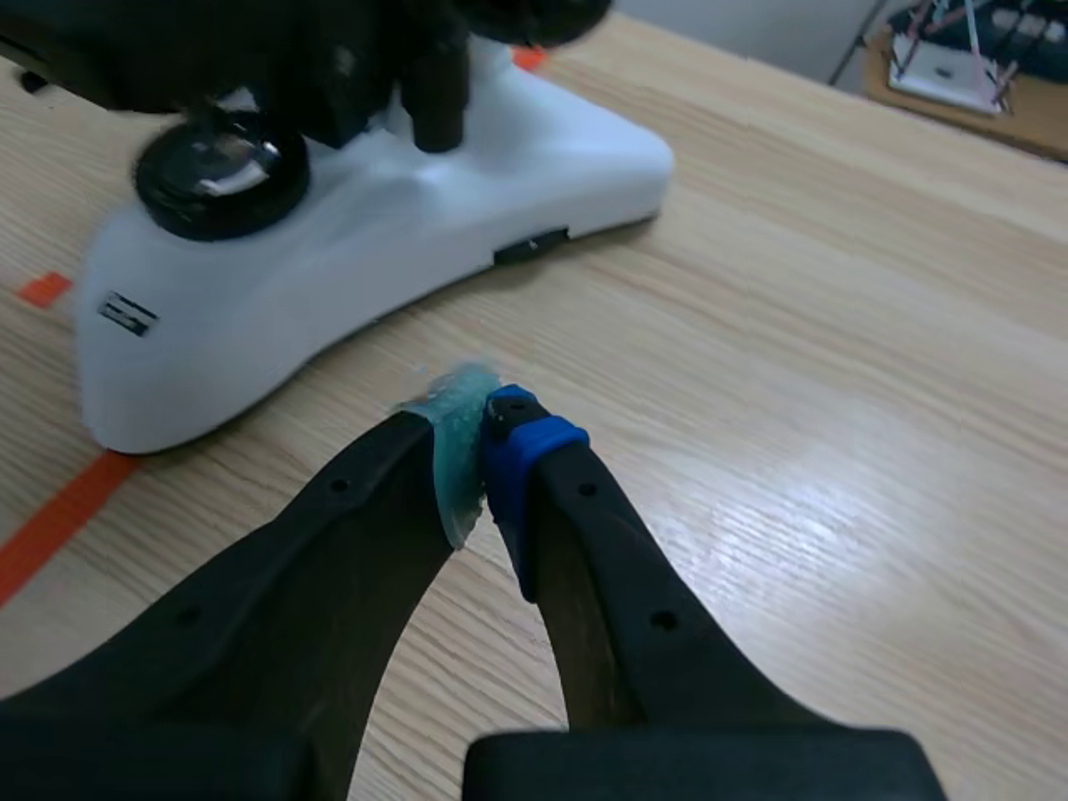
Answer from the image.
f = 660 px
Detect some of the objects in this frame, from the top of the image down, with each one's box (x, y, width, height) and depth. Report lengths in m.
red tape strip: [512, 48, 34, 24], 0.439 m
white microscope base: [77, 65, 596, 389], 0.238 m
red tape strip: [17, 272, 55, 37], 0.313 m
red tape strip: [0, 451, 140, 155], 0.259 m

